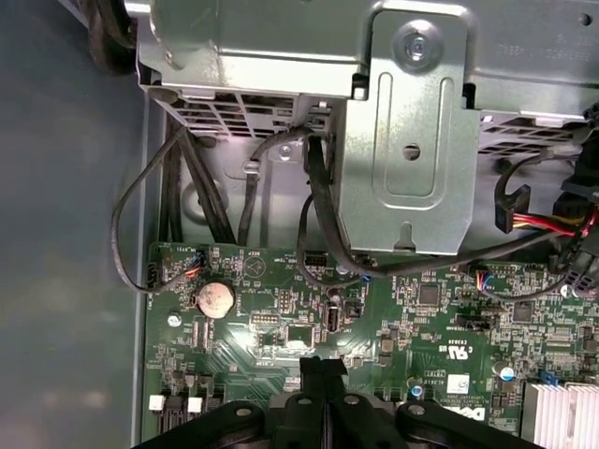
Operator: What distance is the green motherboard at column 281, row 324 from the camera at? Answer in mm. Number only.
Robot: 214
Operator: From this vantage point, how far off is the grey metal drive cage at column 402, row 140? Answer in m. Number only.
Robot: 0.129
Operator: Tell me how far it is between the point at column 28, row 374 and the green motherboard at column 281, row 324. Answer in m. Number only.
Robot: 0.123
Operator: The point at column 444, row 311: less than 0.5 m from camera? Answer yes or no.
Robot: yes
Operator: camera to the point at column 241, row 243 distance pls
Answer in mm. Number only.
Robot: 222
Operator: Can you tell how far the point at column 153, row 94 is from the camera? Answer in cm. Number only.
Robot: 13.6
